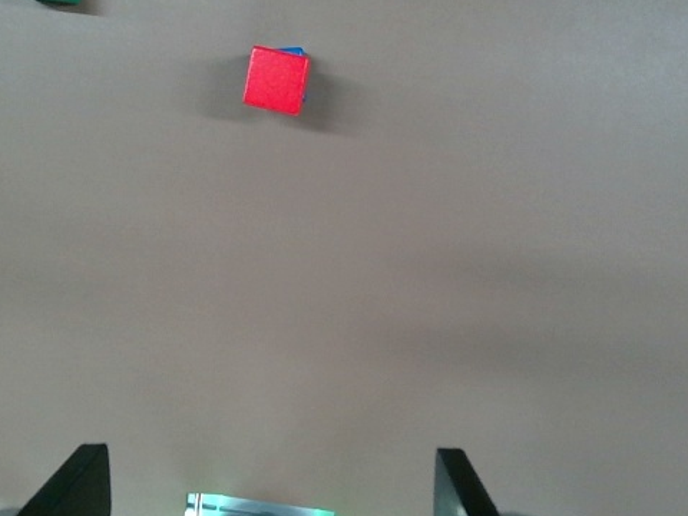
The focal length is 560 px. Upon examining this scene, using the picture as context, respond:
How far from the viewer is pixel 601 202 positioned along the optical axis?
0.615 meters

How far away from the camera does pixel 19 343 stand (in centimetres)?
63.9

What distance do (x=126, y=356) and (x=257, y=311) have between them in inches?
6.63

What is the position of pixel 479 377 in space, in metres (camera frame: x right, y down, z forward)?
(0.161, 0.143, 0.670)

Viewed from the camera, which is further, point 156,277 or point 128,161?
point 156,277

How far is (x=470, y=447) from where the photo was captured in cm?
69.8

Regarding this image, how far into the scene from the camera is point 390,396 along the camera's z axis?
2.210 feet

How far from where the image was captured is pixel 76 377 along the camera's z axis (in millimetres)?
653

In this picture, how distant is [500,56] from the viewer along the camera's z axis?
568 mm

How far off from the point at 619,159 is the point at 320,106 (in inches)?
12.71

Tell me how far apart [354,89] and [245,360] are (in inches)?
13.06

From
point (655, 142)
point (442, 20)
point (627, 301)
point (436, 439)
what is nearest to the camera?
point (442, 20)

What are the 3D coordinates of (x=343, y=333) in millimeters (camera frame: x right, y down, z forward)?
(-2, 88, 648)

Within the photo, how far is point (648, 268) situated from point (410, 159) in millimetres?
299

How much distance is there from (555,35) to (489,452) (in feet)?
1.596

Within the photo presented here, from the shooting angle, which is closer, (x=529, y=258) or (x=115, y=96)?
(x=115, y=96)

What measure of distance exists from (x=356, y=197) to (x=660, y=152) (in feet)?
1.065

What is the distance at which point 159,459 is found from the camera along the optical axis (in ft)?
2.263

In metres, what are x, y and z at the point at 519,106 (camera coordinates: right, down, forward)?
(0.181, -0.156, 0.583)

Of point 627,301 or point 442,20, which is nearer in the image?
point 442,20

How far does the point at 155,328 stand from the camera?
2.096ft

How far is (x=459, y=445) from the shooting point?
697mm

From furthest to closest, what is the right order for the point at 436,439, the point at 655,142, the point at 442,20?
the point at 436,439 → the point at 655,142 → the point at 442,20
